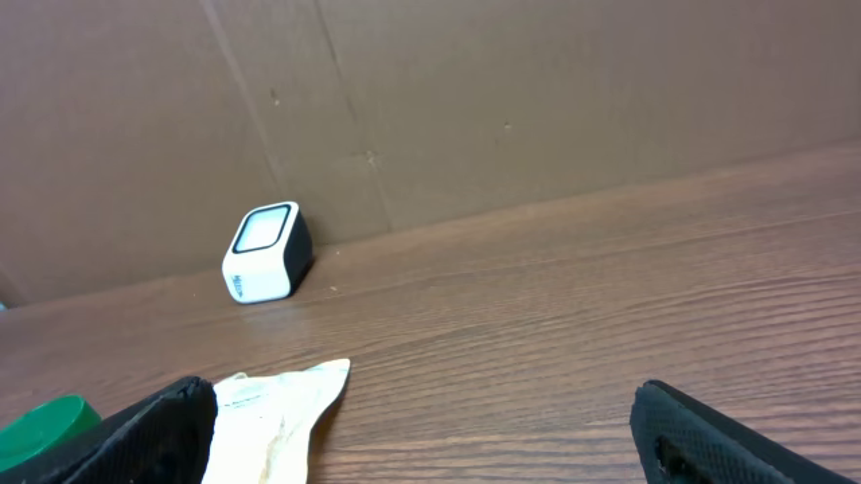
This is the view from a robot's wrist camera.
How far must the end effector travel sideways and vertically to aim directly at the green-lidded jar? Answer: 25 cm left; 17 cm down
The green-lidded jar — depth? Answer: roughly 30 cm
